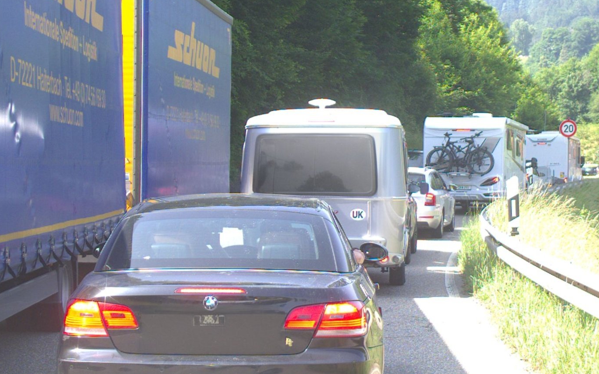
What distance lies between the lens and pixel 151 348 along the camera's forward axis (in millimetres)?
7306

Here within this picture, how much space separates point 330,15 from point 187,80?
1291 inches

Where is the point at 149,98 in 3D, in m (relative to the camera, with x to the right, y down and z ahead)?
(-1.84, -1.07, 18.30)

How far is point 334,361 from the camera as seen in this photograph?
7.33m

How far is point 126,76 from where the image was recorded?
1814 cm

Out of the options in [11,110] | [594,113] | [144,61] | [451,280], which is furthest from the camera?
[594,113]

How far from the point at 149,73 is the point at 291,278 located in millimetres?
10889

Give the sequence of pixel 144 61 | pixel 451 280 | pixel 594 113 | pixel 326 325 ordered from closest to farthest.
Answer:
pixel 326 325 → pixel 144 61 → pixel 451 280 → pixel 594 113

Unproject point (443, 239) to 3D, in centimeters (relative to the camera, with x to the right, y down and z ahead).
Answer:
(291, 105, 3030)

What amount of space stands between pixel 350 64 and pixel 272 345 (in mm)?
49040

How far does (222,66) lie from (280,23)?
25.1 meters

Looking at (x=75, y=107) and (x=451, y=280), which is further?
(x=451, y=280)

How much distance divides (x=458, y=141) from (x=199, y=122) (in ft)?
71.0

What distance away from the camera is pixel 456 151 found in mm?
40811

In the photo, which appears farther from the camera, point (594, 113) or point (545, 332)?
point (594, 113)

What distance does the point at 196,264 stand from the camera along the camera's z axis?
7.42 m

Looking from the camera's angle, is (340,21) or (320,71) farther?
(340,21)

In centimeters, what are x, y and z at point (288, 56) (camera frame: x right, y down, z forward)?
(-34, -396, 4579)

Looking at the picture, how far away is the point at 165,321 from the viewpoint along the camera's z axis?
725 cm

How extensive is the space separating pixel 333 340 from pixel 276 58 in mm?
38836

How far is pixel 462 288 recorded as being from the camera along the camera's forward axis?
18.5m

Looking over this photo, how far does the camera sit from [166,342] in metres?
7.05

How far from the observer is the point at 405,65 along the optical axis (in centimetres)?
6814
